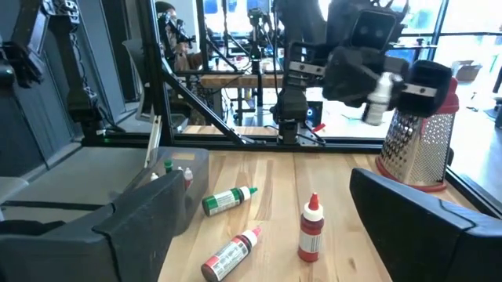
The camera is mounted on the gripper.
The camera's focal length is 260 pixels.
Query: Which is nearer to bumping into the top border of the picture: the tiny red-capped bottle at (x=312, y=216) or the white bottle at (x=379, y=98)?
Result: the white bottle
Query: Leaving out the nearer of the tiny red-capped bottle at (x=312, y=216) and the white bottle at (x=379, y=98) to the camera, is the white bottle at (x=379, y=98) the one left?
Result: no
